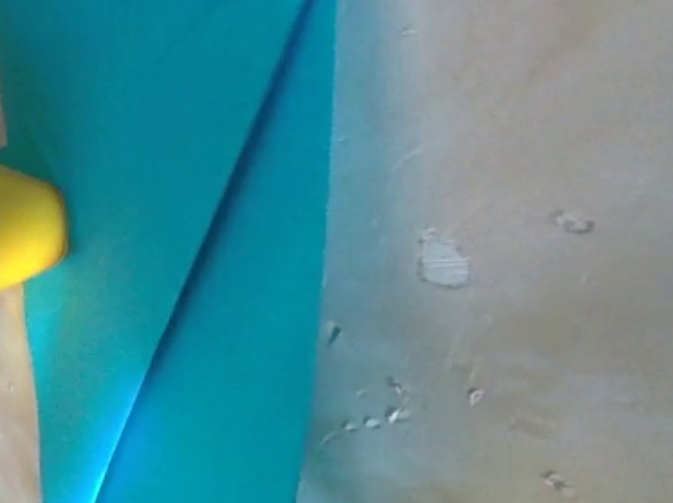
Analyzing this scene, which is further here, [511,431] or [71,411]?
[71,411]

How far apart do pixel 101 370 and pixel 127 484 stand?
2.3cm

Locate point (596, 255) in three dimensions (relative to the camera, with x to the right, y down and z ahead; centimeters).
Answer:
(2.7, 0.1, 7.6)

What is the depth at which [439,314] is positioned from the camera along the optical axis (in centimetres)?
8.8

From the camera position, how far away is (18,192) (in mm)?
128

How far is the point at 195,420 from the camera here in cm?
11.7

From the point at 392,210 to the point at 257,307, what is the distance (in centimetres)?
2.8

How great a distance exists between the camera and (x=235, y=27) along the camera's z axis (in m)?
0.11

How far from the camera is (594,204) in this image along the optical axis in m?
0.08

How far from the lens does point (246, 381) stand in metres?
0.11

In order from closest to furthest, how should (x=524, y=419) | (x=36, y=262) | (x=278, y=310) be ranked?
(x=524, y=419), (x=278, y=310), (x=36, y=262)

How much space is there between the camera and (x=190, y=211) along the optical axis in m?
0.11

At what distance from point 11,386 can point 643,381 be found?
0.14 meters

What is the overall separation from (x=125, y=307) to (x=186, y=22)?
50mm

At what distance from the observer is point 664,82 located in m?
0.07

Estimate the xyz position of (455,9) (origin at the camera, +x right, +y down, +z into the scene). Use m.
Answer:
(0.014, -0.028, 0.086)

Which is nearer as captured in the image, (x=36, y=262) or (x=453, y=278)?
(x=453, y=278)

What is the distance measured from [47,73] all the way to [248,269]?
0.07 m

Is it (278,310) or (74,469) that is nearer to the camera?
(278,310)

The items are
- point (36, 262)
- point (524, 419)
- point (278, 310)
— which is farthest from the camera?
point (36, 262)

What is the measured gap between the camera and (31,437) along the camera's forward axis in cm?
15.6

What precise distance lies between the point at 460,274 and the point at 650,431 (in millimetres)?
27

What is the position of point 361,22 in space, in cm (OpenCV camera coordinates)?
(0.3, -2.9, 9.4)
